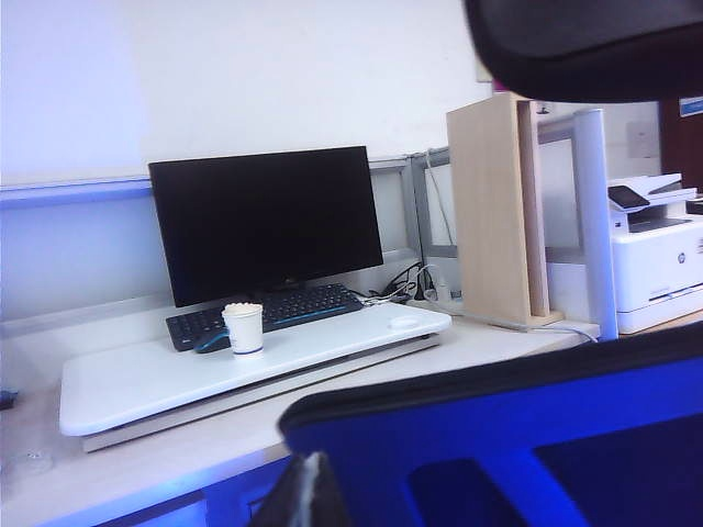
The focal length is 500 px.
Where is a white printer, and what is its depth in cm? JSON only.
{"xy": [658, 269], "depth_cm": 106.7}
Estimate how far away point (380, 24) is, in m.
1.428
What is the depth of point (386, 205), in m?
1.477
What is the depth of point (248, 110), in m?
1.256
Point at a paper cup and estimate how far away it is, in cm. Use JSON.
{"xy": [244, 327], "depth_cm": 90.5}
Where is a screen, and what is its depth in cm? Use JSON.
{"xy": [269, 220], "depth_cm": 119.8}
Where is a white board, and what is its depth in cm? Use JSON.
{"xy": [144, 379], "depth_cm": 86.1}
